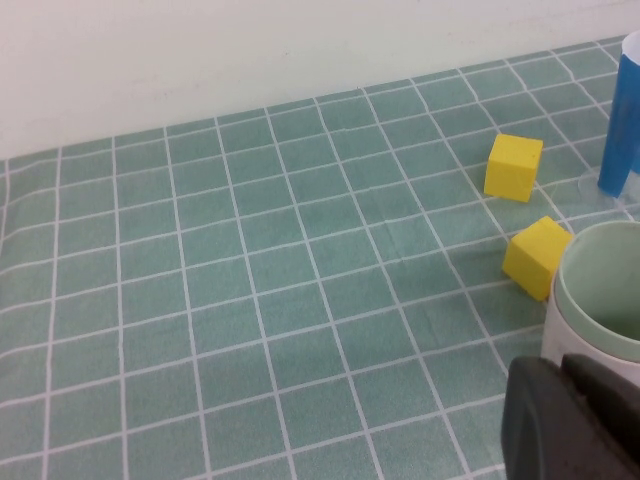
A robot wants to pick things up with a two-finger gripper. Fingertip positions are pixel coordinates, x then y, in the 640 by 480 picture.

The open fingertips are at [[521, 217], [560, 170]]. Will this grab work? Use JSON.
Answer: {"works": false, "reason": "slips"}

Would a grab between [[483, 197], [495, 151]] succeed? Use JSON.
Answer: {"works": true}

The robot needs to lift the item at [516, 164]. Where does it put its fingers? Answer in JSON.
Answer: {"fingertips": [[474, 184], [540, 195]]}

